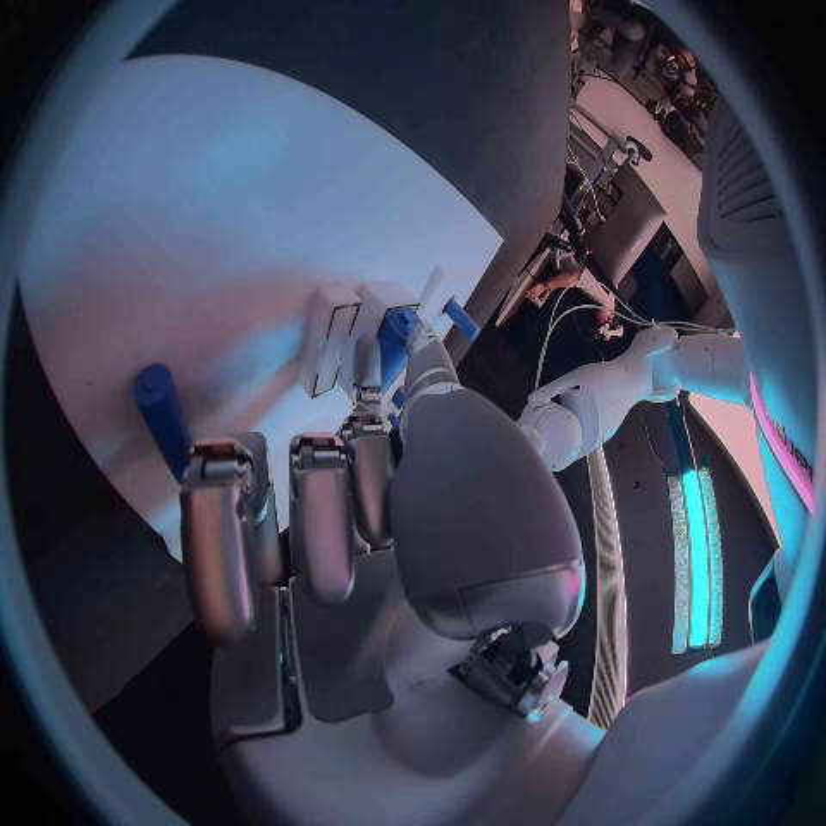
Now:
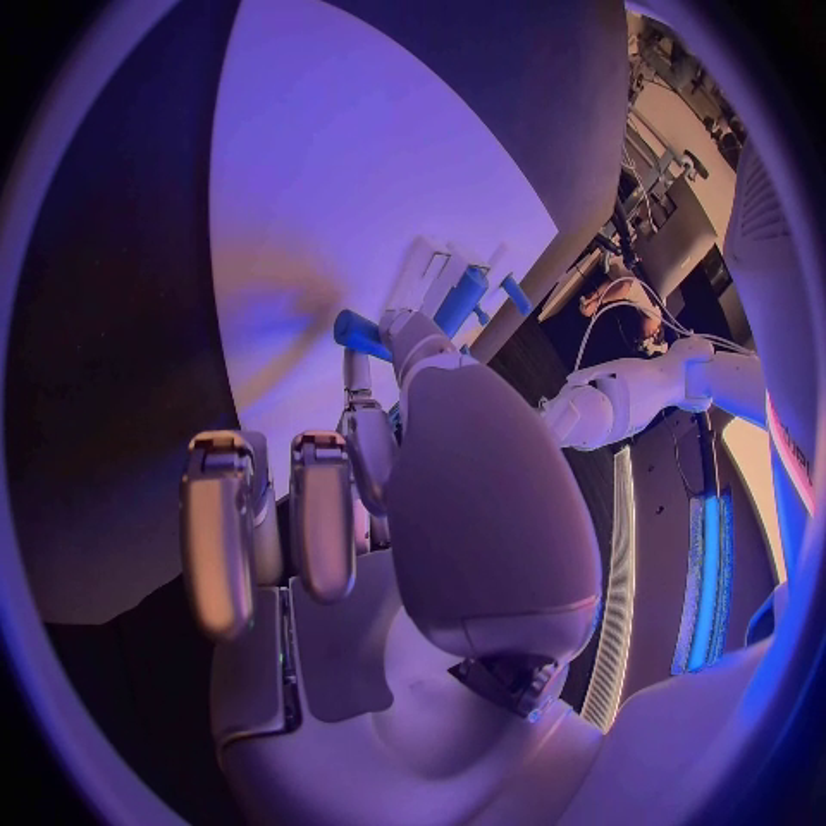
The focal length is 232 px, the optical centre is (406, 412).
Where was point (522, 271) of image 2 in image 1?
[466, 291]
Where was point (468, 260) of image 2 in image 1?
[388, 303]
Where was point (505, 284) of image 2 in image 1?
[447, 310]
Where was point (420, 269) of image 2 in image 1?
[324, 330]
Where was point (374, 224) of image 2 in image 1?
[245, 297]
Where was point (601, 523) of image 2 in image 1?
[579, 507]
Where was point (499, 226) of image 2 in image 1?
[429, 250]
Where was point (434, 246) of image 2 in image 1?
[335, 300]
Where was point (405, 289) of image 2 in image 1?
[313, 355]
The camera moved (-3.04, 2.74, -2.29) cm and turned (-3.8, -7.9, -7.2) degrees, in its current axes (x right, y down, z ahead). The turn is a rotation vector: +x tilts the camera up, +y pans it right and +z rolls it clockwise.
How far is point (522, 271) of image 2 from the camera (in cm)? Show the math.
Match in image 1: (466, 291)
Lens distortion: too large to triangulate
Depth ≈ 28.4 cm
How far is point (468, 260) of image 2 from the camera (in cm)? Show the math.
Match in image 1: (388, 303)
Lens distortion: too large to triangulate
Depth ≈ 14.7 cm
